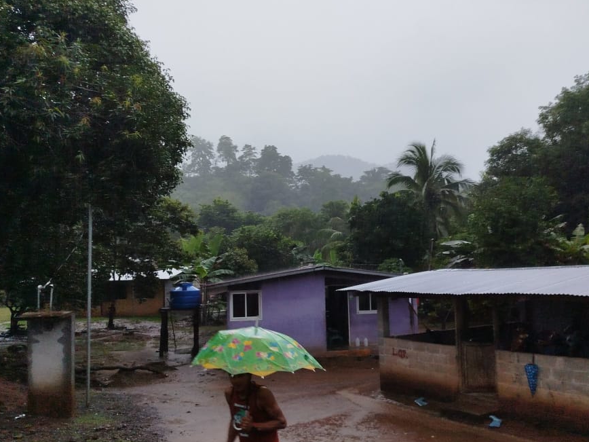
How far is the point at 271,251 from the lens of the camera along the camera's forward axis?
3349 centimetres

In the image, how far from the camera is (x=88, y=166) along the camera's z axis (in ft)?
42.8

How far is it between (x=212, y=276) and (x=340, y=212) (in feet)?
77.4

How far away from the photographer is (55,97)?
38.0 feet

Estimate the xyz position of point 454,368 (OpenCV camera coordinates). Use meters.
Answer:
(3.27, 3.00, 11.20)

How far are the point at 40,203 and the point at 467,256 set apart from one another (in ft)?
55.7

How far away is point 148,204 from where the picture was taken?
15579 mm

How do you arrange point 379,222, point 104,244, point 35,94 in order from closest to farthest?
point 35,94
point 104,244
point 379,222

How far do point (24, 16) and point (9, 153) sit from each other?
9.98 feet

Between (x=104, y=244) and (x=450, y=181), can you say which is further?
(x=450, y=181)

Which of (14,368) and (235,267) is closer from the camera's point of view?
(14,368)

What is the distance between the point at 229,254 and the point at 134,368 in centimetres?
1496

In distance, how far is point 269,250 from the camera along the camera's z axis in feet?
110

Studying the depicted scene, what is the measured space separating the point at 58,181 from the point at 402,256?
1888 centimetres

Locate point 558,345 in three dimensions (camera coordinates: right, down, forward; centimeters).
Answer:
(494, 232, 1022)

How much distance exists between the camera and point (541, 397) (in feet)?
30.3

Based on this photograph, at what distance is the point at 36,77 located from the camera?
11.1 metres

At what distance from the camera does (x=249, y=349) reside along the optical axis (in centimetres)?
433

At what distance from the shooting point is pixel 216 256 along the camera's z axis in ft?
96.9

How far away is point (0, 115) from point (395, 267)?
1847cm

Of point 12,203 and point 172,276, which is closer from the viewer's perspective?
point 12,203

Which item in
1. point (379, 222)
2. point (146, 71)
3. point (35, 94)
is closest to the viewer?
point (35, 94)

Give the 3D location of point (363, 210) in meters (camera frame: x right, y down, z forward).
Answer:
(3.55, -0.54, 28.75)
